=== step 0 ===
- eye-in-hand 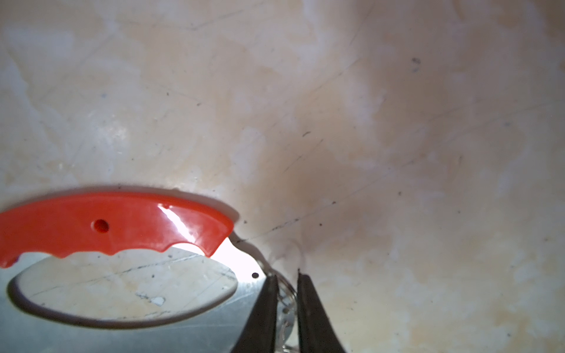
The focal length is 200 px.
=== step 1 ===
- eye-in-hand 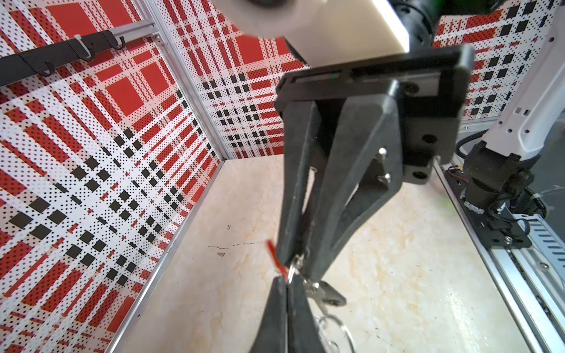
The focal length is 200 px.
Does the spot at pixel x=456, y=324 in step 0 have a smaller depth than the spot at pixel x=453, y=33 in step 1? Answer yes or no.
yes

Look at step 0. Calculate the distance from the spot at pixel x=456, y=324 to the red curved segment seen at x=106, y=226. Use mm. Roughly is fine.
210

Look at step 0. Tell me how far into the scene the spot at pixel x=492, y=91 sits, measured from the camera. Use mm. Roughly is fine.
94

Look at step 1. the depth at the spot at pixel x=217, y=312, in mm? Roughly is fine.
415

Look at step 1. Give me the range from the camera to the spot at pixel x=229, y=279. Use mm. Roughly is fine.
459

